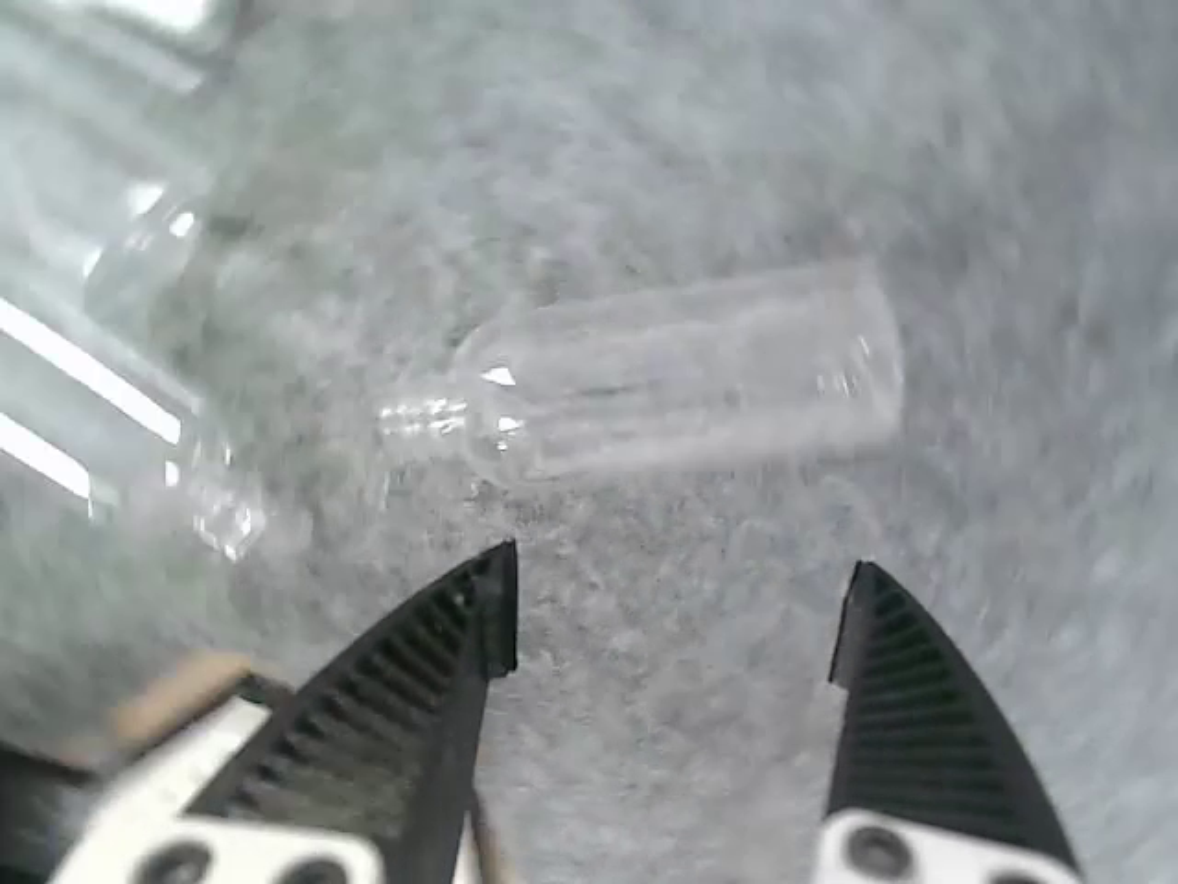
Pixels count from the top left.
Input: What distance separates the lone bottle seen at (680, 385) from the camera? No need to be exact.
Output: 8 inches
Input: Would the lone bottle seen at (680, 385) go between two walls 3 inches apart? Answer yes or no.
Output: Yes
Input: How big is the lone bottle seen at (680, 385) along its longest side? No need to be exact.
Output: 5 inches
